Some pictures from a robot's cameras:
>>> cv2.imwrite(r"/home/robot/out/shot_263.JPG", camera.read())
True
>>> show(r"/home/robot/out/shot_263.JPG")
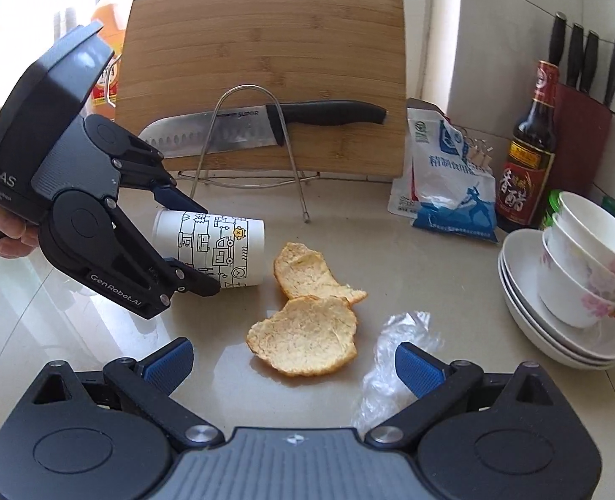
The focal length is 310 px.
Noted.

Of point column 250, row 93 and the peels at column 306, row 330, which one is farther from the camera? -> Point column 250, row 93.
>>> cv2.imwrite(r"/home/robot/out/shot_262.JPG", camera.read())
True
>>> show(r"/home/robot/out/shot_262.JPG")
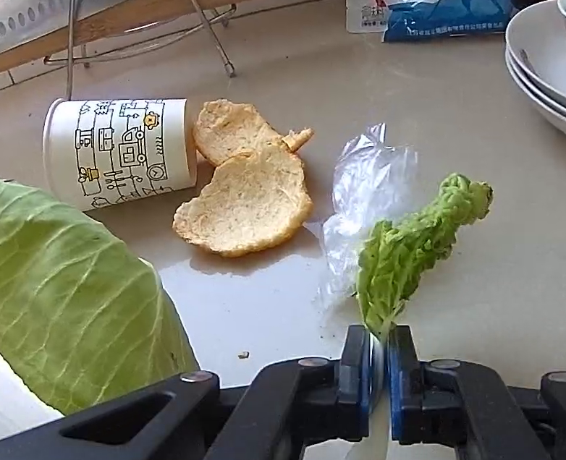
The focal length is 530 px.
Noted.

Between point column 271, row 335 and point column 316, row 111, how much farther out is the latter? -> 4.8 inches.
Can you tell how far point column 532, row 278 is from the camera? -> 9.5 inches.
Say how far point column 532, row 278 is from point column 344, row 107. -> 7.3 inches.
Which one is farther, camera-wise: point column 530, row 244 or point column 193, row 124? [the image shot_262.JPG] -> Point column 193, row 124.
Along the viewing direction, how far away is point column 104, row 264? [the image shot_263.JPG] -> 5.2 inches.
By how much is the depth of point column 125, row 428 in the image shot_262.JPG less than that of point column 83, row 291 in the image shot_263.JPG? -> 6.8 inches.
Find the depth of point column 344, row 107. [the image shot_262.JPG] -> 14.5 inches.
